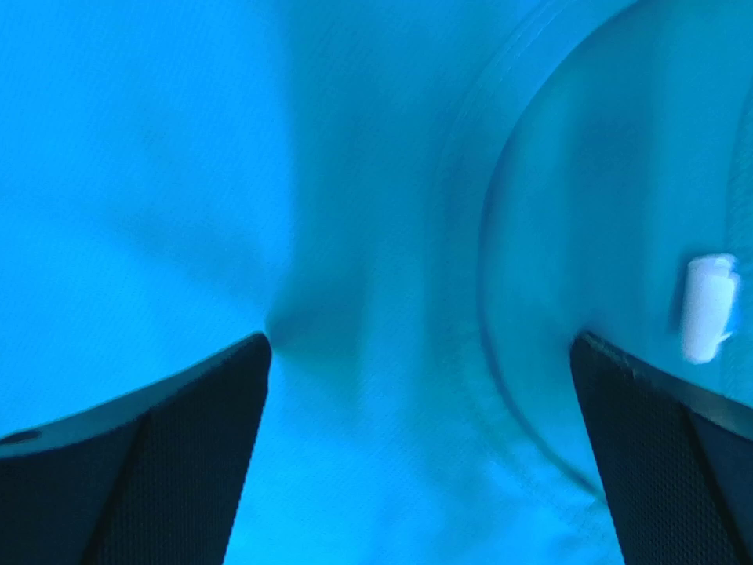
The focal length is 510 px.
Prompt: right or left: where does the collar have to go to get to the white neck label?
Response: right

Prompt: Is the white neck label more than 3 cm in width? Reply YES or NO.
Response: NO

